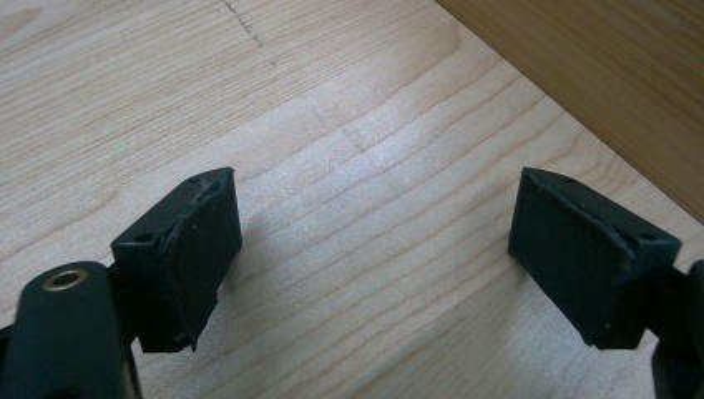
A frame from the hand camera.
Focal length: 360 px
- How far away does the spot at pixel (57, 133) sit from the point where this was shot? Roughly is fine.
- 4 inches.
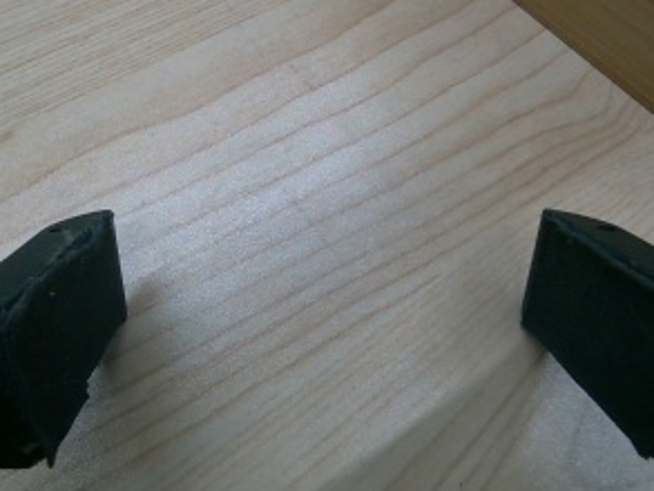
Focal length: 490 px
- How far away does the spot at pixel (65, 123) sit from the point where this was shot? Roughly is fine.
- 4 inches.
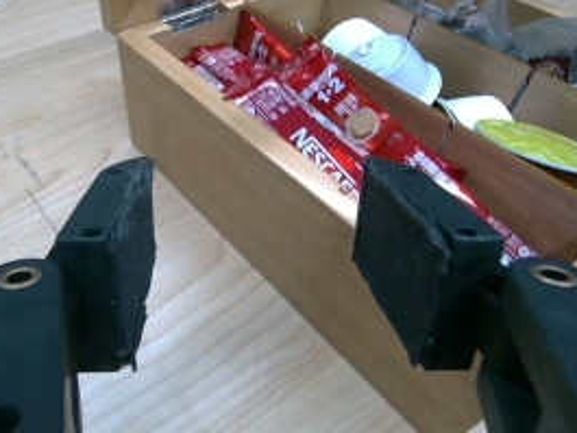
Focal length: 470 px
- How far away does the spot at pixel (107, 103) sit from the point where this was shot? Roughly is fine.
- 12 inches.
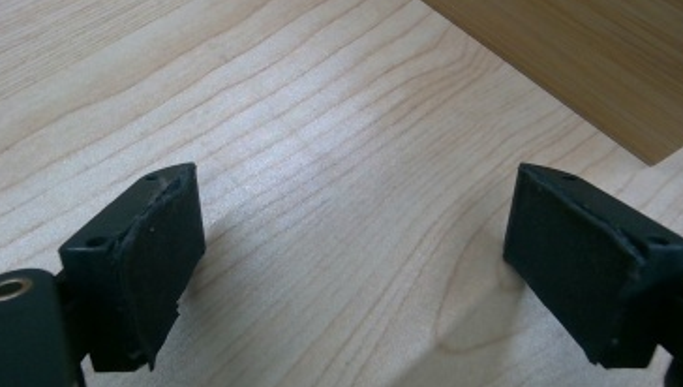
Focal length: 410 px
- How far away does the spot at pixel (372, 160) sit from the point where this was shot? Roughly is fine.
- 4 inches.
